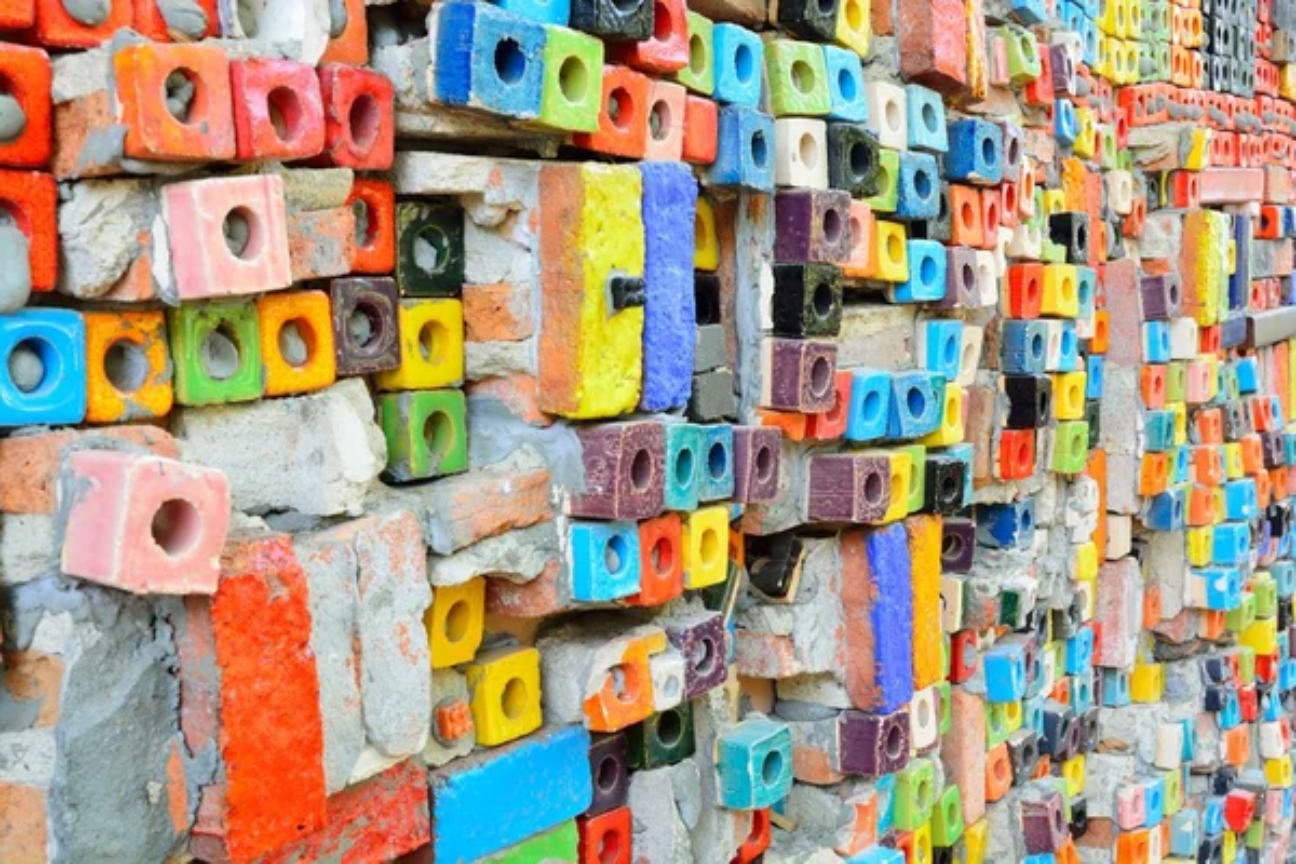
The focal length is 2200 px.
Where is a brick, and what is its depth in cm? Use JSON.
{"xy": [290, 450], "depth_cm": 167.4}
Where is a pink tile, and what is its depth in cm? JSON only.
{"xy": [145, 523], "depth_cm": 146.7}
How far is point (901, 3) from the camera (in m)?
2.38
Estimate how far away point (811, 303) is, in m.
2.15
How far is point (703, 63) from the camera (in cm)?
204.6
